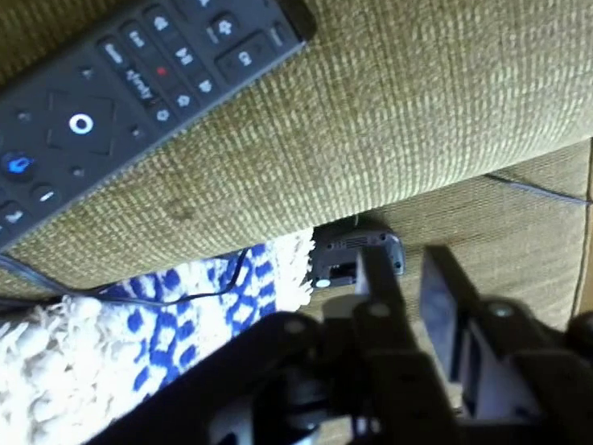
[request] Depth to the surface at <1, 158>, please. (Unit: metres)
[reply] 0.197 m
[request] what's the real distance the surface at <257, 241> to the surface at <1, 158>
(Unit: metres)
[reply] 0.140 m
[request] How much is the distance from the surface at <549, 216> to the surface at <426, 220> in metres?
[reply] 0.138 m
